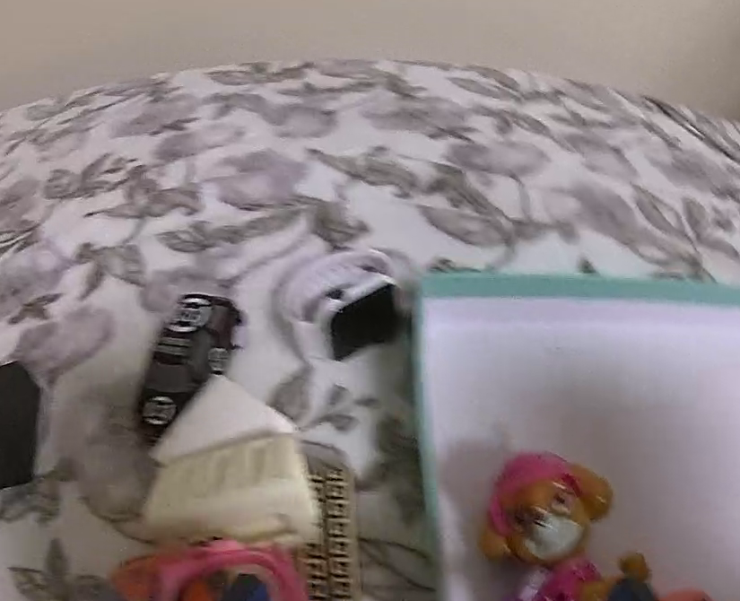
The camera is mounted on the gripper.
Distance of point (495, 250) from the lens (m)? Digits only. 0.290
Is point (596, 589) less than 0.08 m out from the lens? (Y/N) N
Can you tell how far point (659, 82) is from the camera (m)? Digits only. 0.478
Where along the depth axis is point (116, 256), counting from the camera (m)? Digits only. 0.300
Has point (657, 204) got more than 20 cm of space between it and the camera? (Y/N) Y
